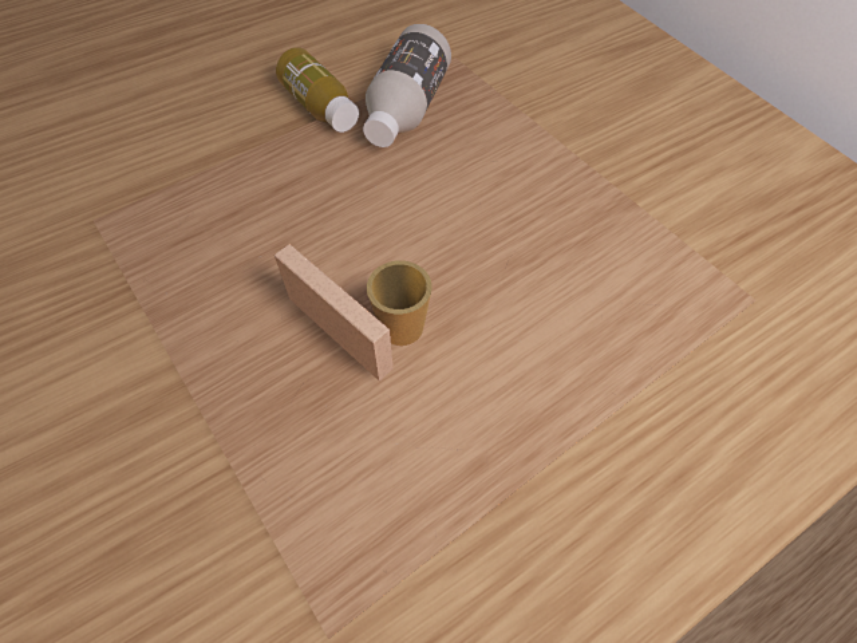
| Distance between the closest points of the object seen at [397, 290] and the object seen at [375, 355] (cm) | 0.8 centimetres |
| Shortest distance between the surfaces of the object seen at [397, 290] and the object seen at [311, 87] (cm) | 20.4 centimetres |
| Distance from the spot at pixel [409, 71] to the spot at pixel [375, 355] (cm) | 29.3 centimetres |
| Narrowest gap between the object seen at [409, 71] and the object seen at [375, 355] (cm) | 16.5 centimetres |
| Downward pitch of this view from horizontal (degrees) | 59 degrees |
